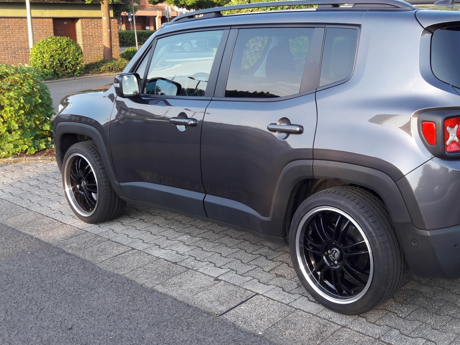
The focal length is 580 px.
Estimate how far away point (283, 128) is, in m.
3.069
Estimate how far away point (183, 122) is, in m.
3.584
